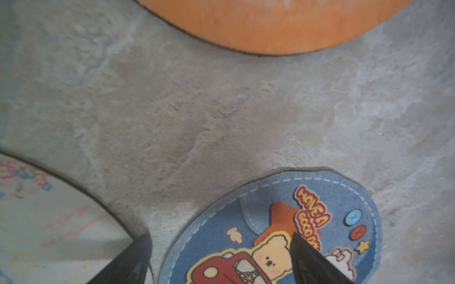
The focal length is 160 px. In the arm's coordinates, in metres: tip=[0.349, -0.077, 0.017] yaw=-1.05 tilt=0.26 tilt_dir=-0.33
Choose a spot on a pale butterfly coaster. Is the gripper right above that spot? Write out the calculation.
Pale butterfly coaster: at (49, 233)
Spot straight below the gripper: (221, 229)
Gap right in the image ≈ -0.088 m
Gap up in the image ≈ 0.013 m (measured in the arm's xy plane; from this camera angle, the point appears below the landing spot)
Image right, in the arm's axes = (cos(yaw), sin(yaw)) = (cos(-1.05), sin(-1.05)) = (0.498, -0.867)
Image up, in the arm's axes = (-sin(yaw), cos(yaw)) = (0.867, 0.498)
Move = gap right · image right + gap up · image up = -0.088 · (0.498, -0.867) + 0.013 · (0.867, 0.498) = (-0.033, 0.083) m
New position = tip + move = (0.349, -0.077) + (-0.033, 0.083) = (0.316, 0.006) m
Length of the move = √((-0.033)² + 0.083²) = 0.089 m
Lined up (within 0.02 m)? 0.089 ≥ 0.02, so no
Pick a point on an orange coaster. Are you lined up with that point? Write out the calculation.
Orange coaster: at (271, 22)
Spot straight below the gripper: (221, 229)
Gap right in the image ≈ 0.022 m
Gap up in the image ≈ 0.104 m
Image right, in the arm's axes = (cos(yaw), sin(yaw)) = (cos(-1.05), sin(-1.05)) = (0.498, -0.867)
Image up, in the arm's axes = (-sin(yaw), cos(yaw)) = (0.867, 0.498)
Move = gap right · image right + gap up · image up = 0.022 · (0.498, -0.867) + 0.104 · (0.867, 0.498) = (0.101, 0.033) m
New position = tip + move = (0.349, -0.077) + (0.101, 0.033) = (0.450, -0.044) m
Length of the move = √(0.101² + 0.033²) = 0.106 m
Lined up (within 0.02 m)? 0.106 ≥ 0.02, so no
